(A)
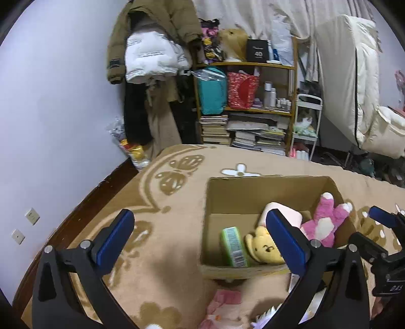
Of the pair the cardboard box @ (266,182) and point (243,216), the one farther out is point (243,216).
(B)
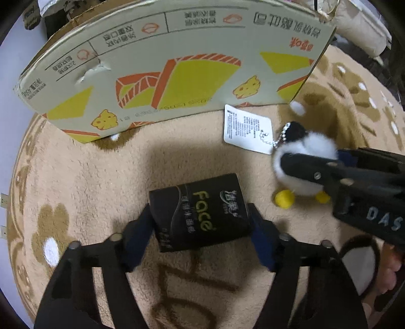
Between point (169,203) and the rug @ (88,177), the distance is 99 millimetres.
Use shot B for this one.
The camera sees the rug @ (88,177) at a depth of 130 millimetres.
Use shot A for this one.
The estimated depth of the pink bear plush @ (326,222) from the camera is 185 millimetres.
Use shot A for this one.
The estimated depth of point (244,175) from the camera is 430 millimetres.
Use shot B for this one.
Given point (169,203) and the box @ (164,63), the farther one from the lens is point (169,203).
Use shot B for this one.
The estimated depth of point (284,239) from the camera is 71 millimetres.
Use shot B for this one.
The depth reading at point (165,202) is 101 millimetres.
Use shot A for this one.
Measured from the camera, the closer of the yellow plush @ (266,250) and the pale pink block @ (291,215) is the yellow plush.
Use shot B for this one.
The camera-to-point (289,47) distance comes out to 72 millimetres.
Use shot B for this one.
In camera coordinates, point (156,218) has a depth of 98 millimetres.
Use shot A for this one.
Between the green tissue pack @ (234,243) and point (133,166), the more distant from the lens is point (133,166).
